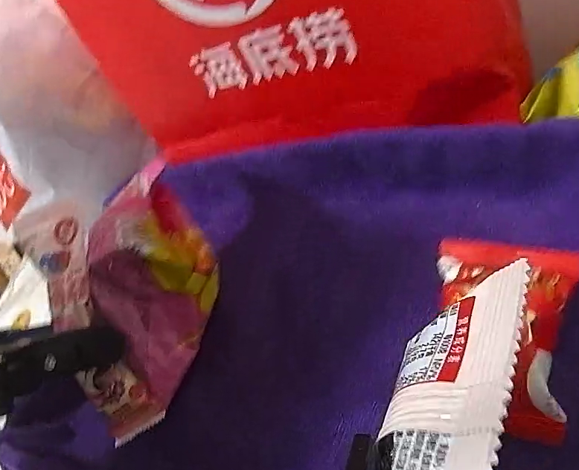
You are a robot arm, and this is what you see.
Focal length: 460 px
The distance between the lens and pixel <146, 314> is 20.8cm.
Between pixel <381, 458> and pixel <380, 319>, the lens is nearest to pixel <381, 458>.
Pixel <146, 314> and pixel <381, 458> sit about 14.6cm from each other.
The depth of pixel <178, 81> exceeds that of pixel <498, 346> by 16.8cm.
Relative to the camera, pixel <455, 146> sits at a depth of 19.7cm.
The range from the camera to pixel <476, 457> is 6.8cm.
